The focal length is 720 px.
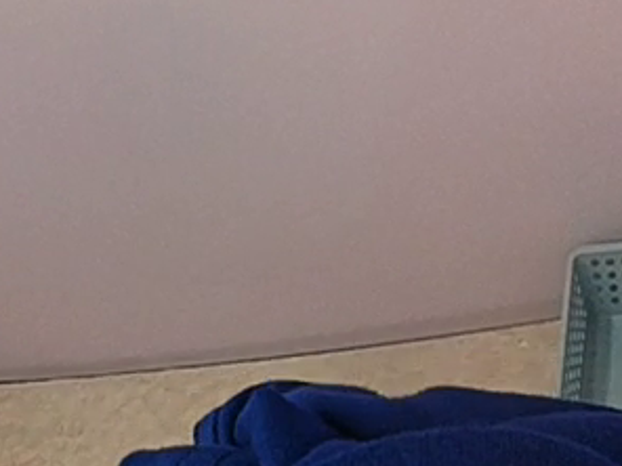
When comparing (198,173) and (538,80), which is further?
(198,173)

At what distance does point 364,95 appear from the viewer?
59.9cm

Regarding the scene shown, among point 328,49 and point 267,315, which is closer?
point 328,49

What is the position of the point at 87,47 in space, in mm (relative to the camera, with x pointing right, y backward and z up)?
(-205, -621, 170)

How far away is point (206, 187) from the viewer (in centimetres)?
69.3

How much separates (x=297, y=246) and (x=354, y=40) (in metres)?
0.228

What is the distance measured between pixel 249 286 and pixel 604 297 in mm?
366

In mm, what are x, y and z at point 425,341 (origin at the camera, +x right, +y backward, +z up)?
(120, -742, -114)

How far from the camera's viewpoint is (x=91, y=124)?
0.674m

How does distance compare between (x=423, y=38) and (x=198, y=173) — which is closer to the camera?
(x=423, y=38)

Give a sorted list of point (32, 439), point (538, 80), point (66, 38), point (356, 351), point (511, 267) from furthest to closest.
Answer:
1. point (32, 439)
2. point (356, 351)
3. point (511, 267)
4. point (66, 38)
5. point (538, 80)

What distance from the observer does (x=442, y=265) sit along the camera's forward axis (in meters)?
0.693

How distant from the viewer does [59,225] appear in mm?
768

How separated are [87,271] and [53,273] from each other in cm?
5.0

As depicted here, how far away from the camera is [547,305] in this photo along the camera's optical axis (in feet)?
2.286

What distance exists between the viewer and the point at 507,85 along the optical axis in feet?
1.858

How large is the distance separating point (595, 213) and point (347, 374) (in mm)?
302

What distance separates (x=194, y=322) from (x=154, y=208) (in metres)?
0.160

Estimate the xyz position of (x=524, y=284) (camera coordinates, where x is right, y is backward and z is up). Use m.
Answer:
(0.211, -0.688, -0.051)

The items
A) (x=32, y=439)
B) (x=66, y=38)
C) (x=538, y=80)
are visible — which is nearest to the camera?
(x=538, y=80)

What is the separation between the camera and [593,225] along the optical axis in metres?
0.630

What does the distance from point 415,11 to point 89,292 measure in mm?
507

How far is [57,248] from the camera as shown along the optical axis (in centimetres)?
79.1
